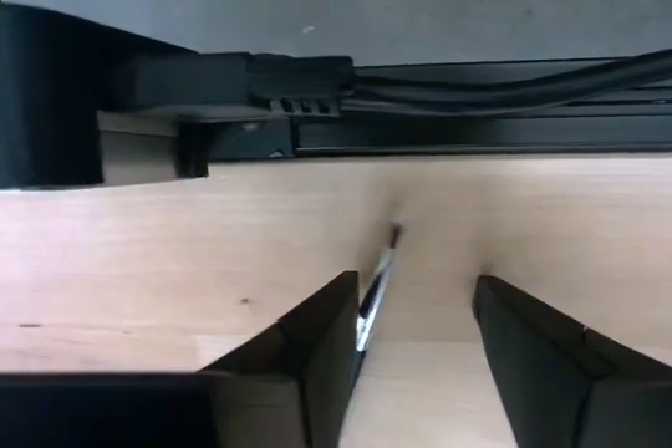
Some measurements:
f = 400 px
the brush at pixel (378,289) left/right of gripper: Left
